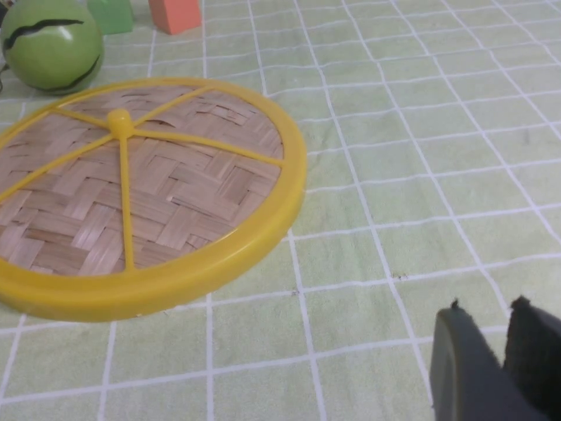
In this image, the depth of pixel [405, 111] is roughly 40 cm.
The actual distance between pixel [495, 317] and pixel [495, 231] is close to 6 cm.
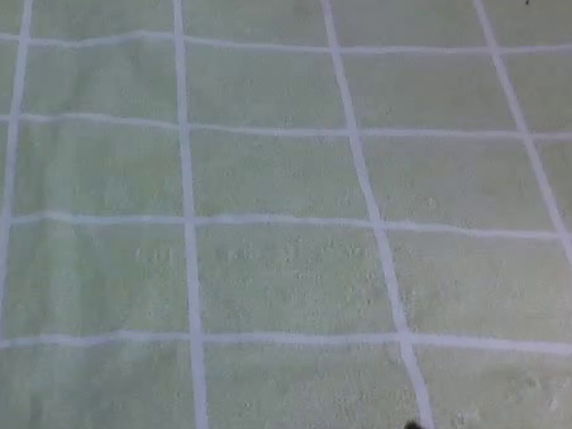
In this image, the depth of pixel [27, 130] is roughly 34 cm.
The actual distance between pixel [27, 130] and pixel [524, 214] is close to 14 cm.
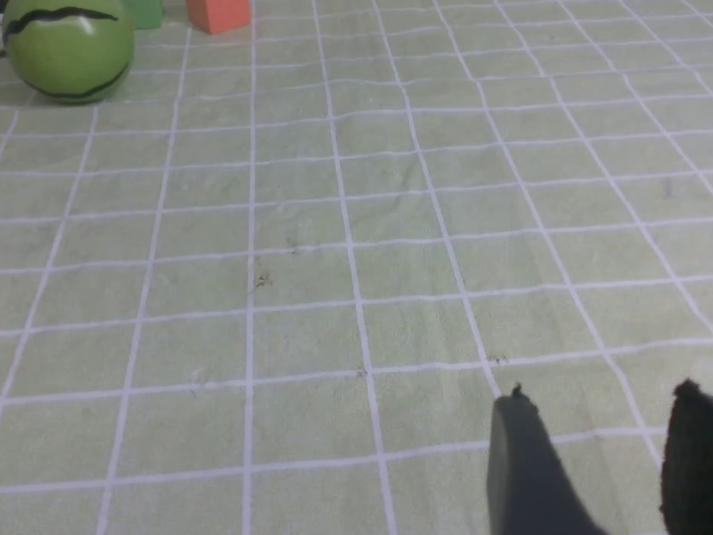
In this image, the depth of pixel [381, 508] is roughly 24 cm.
The actual distance between pixel [617, 314] and pixel [180, 483] is close to 20 cm.
